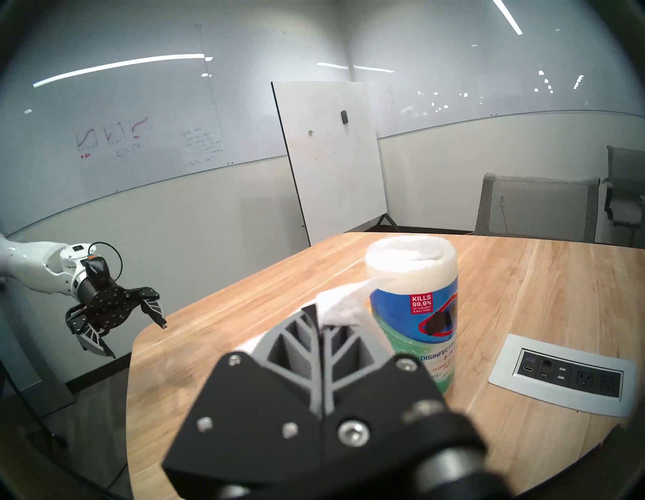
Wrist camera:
Of point (x=176, y=237) and point (x=371, y=20), the lower depth value goes to point (x=176, y=237).
Of point (x=259, y=24) and point (x=156, y=88), the lower depth value goes to point (x=156, y=88).
Of point (x=468, y=210) and point (x=198, y=175), the lower depth value goes to point (x=198, y=175).
The estimated depth of point (x=233, y=280) from the camera is 6.8 feet.
Measured point to point, point (x=176, y=237) and point (x=233, y=280) are 1.9 feet apart.
